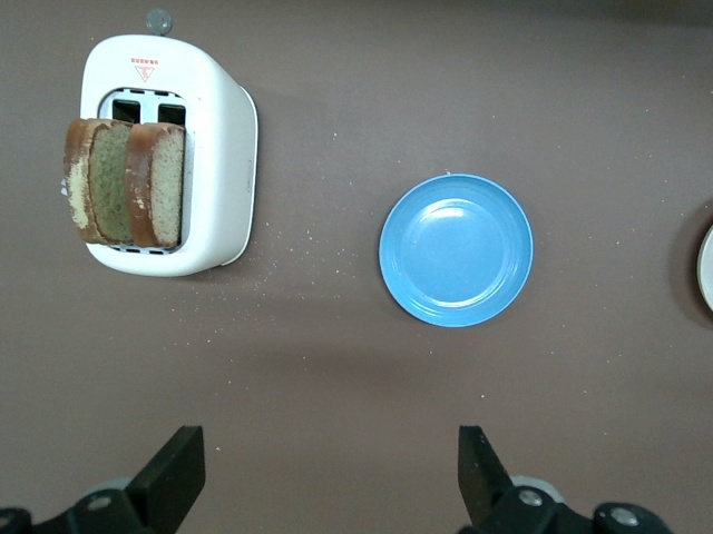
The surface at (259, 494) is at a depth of 620 mm.
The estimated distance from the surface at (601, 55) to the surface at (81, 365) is 801 mm.
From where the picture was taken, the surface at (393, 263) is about 566 mm away.
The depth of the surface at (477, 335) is 596 mm.
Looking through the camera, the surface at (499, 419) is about 614 mm away.
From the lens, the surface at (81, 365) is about 584 mm away.
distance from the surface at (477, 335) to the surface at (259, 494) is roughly 388 mm
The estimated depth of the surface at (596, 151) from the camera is 567 mm.
